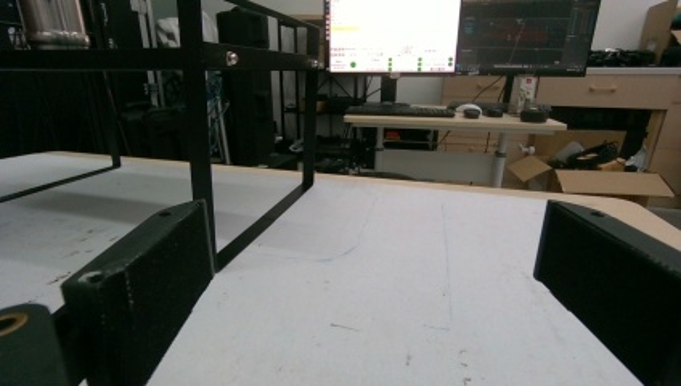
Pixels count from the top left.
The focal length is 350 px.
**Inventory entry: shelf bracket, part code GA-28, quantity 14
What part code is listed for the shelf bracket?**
Part code GA-28

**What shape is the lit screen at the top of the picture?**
Rectangular

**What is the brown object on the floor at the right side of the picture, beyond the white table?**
It is an open cardboard box.

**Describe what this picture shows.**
Two black gripper fingers reach over a white tabletop with a black metal frame on it, while a desk with monitors and open cardboard boxes stand in the background.

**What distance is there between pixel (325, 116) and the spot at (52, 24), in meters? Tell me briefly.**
~3.04 meters

